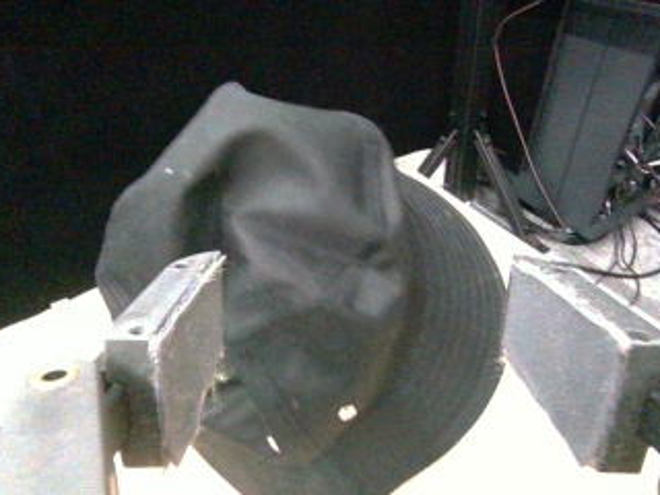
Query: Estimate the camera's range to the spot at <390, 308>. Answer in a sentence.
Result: The distance between the lens and the spot at <390, 308> is 207 millimetres.
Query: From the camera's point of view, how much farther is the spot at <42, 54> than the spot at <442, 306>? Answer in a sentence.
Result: Compared with the spot at <442, 306>, the spot at <42, 54> is farther from the lens by 611 millimetres.
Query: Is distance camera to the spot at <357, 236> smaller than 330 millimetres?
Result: Yes
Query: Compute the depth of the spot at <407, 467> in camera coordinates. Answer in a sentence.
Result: The spot at <407, 467> appears at a camera distance of 255 millimetres.
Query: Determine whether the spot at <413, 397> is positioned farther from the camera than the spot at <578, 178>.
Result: No
